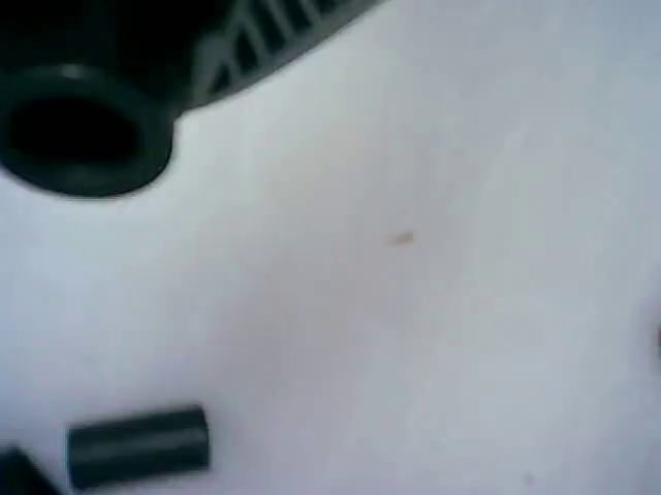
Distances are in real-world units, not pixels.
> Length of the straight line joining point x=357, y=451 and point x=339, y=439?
around 12 mm
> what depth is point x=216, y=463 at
around 257 mm
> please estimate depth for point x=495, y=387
around 268 mm
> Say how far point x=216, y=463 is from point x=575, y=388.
around 207 mm
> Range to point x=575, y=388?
around 268 mm
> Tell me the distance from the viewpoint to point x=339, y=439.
around 261 mm
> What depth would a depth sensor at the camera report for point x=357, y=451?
around 259 mm
